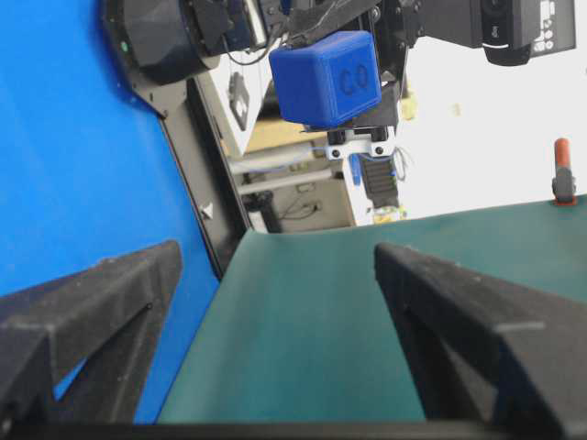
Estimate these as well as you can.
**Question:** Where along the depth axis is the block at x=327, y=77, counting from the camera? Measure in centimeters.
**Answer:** 29.2 centimeters

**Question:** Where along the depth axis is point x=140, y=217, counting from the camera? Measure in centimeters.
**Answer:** 67.4 centimeters

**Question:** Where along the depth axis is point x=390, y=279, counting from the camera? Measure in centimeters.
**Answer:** 14.8 centimeters

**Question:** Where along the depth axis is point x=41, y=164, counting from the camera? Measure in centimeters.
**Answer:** 53.0 centimeters

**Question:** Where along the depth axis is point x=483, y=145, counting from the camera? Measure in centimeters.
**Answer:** 240.5 centimeters

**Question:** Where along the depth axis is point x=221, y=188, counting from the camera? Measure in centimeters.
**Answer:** 90.7 centimeters

